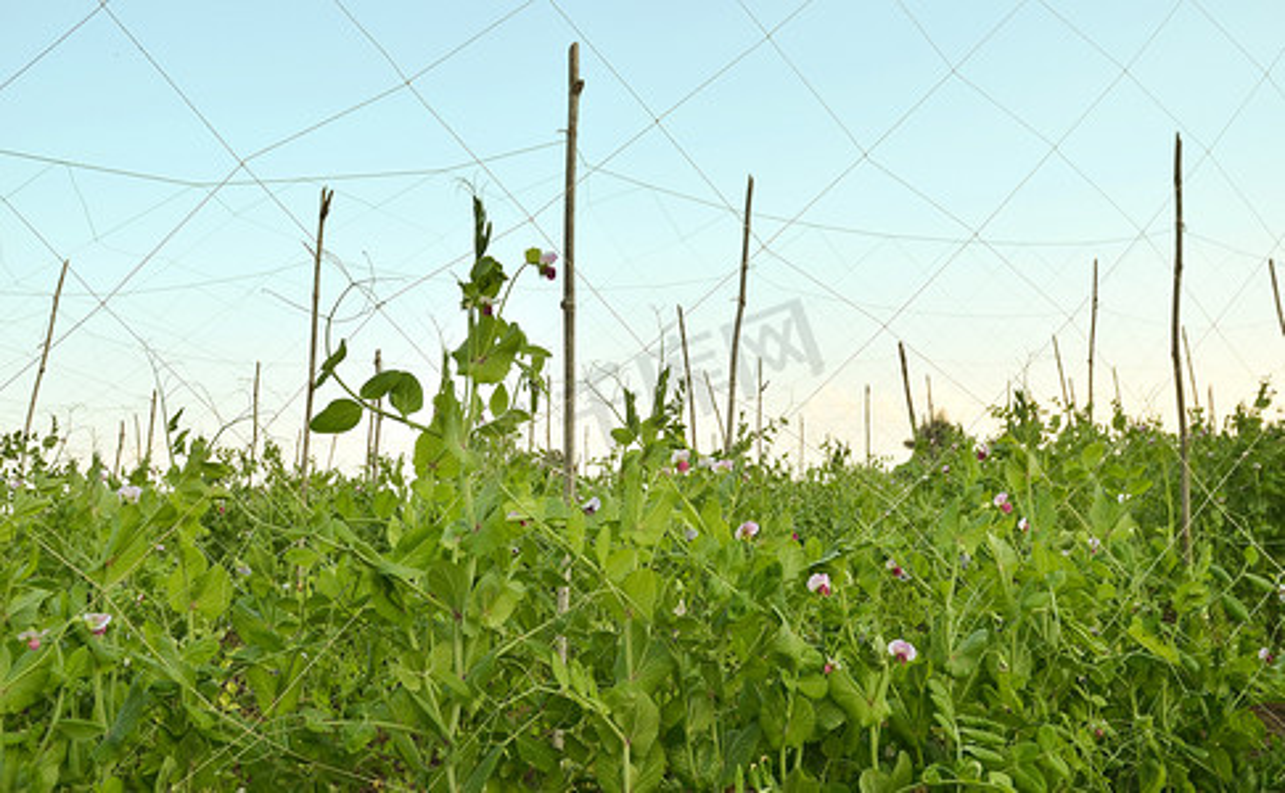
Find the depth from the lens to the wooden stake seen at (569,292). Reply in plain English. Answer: The depth is 2.59 m.
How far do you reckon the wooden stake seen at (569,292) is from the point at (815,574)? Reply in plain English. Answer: Straight line: 0.75 m.
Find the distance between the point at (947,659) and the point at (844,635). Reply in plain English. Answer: Straight line: 0.15 m.
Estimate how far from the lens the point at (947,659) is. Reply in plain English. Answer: Somewhere near 2.07 m.
